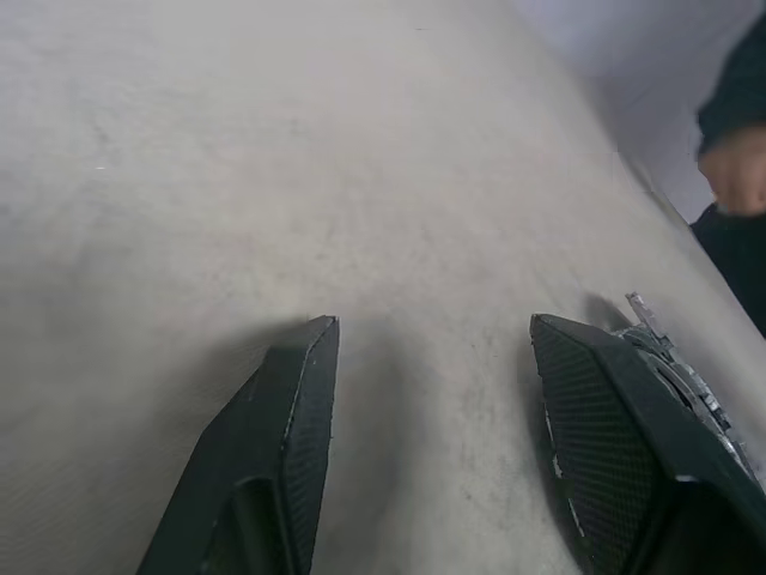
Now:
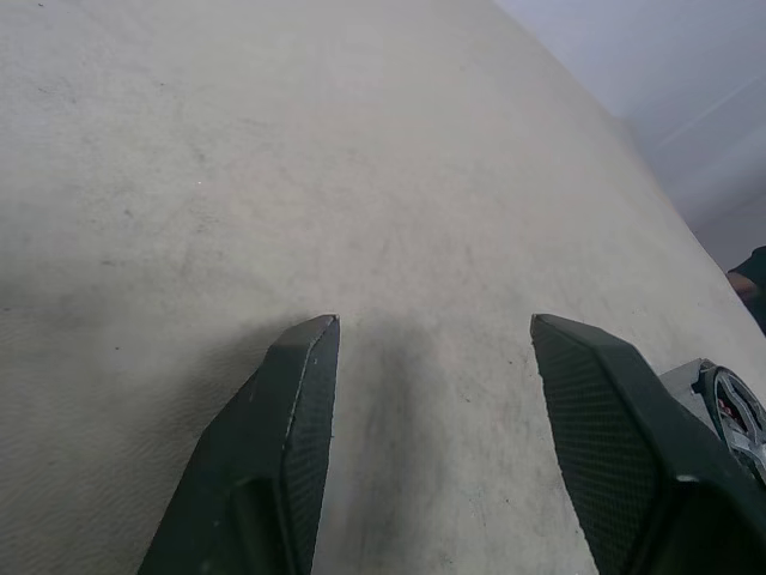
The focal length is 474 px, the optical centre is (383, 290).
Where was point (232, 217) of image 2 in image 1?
[144, 206]
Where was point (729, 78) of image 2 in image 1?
[691, 33]
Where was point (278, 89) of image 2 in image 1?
[201, 56]
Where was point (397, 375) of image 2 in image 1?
[353, 373]
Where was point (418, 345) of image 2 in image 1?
[376, 336]
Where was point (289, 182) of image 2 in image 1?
[215, 161]
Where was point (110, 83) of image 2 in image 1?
out of view
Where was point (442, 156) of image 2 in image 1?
[397, 124]
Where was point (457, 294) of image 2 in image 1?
[420, 274]
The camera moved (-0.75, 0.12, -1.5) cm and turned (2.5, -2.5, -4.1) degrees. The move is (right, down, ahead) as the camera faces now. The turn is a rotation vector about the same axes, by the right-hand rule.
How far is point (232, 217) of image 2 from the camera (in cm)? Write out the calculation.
Match in image 1: (144, 206)
Lens distortion: small
With the camera's turn undone = (144, 206) rotated by (-2.5, 2.5, 4.1) degrees = (177, 213)
Shift in x = 177 - 232 = -55 px
Pixels from centre = 177 - 383 = -206 px
Depth = (focal length · move right - pixels from centre · move ahead) / shift = (474 · (-0.75) - (-206) · (-1.5)) / (-55) = (-355.5 - 309) / (-55) = -664.5 / (-55) = 12.1 cm
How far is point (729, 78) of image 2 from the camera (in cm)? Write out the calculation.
Match in image 1: (691, 33)
Lens distortion: small
With the camera's turn undone = (691, 33) rotated by (-2.5, 2.5, 4.1) degrees = (731, 75)
Shift in y = 75 - 78 = -3 px, too small to triangulate
Depth by eye ≈ 85.1 cm
